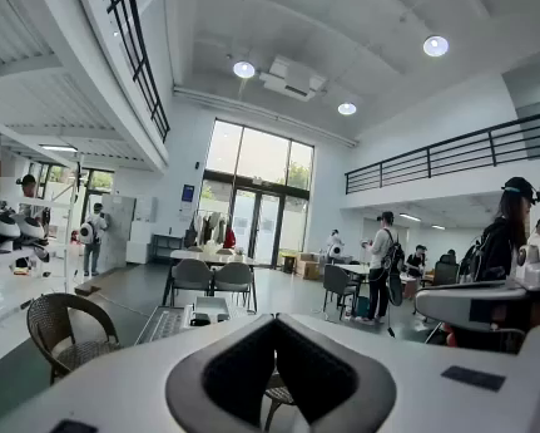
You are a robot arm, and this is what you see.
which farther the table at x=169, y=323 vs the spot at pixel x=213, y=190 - the spot at pixel x=213, y=190
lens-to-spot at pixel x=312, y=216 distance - 6.00 metres
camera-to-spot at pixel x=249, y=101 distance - 5.39 metres
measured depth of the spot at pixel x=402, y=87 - 4.08 metres
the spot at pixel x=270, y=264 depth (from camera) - 5.82 metres
